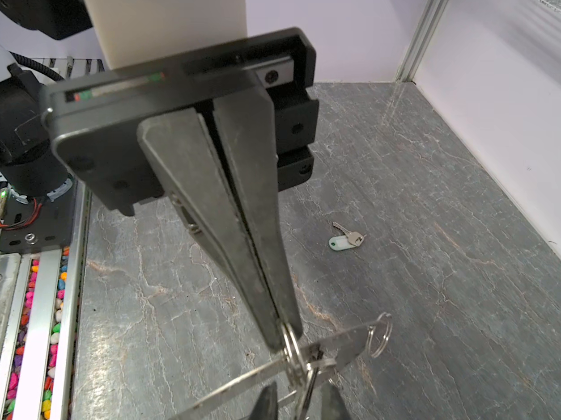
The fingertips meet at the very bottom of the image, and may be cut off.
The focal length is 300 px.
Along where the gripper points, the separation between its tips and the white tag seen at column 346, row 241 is 0.332 metres.
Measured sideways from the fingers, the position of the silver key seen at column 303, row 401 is 0.003 metres right.
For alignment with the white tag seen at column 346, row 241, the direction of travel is right.
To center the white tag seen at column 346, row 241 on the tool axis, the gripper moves 0.076 metres right and 0.126 metres down.
